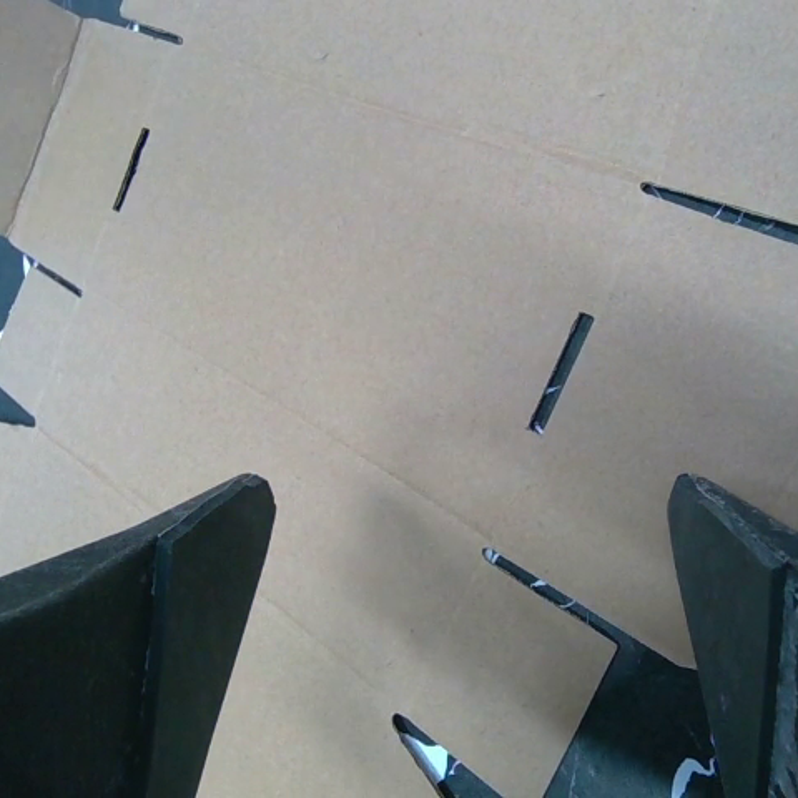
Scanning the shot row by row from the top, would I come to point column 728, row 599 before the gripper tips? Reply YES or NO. NO
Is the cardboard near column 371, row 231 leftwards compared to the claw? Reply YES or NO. YES
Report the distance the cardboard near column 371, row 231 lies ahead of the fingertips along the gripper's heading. Approximately 82 millimetres
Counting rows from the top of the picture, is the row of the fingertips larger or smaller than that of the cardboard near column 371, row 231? Larger
